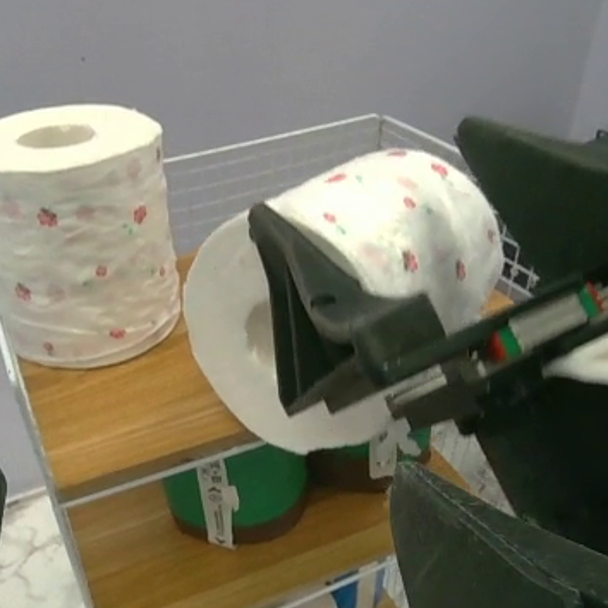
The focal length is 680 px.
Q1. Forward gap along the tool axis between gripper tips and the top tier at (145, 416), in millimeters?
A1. 134mm.

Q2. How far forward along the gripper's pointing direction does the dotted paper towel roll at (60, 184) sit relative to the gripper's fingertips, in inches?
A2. 7.8in.

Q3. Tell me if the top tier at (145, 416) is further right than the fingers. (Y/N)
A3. N.

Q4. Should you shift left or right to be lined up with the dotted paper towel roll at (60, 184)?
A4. Left.

